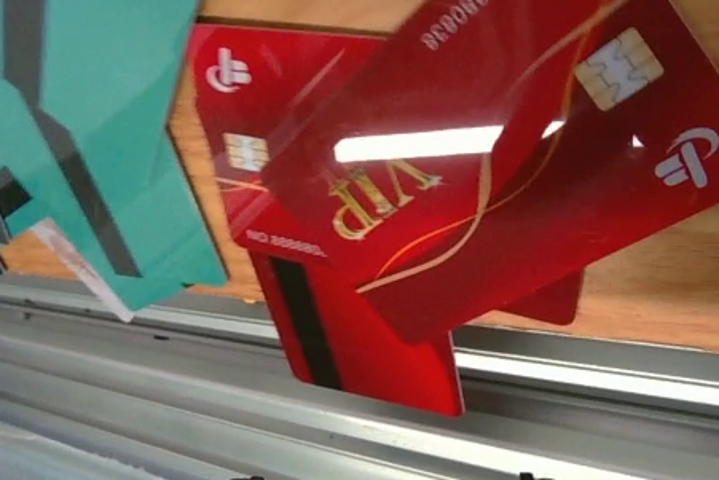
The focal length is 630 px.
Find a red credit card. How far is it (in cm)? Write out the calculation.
Pixel: (542, 118)
Endpoints: (395, 34), (561, 276)
Size in the image = √((561 - 395)² + (276 - 34)²) = 293 px
Physical size ≈ 5.3 cm
Depth = focal length × physical size / size in the image = 630 × 5.3 / 293 = 11.4 cm
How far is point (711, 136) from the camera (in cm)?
9.3
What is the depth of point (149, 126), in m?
0.149
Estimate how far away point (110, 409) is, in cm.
26.1
